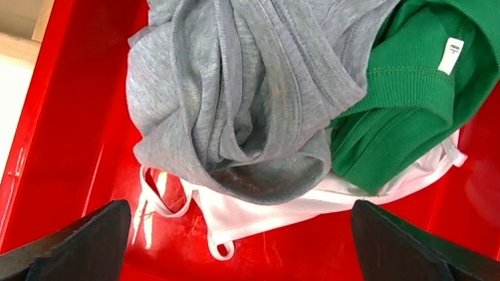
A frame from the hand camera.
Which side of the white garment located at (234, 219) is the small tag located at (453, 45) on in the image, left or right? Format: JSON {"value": "right"}
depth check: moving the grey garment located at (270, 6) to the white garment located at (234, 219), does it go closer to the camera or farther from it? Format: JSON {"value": "farther"}
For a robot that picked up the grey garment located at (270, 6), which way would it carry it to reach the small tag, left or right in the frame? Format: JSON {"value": "right"}
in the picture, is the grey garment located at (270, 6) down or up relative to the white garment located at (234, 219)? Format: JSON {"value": "up"}
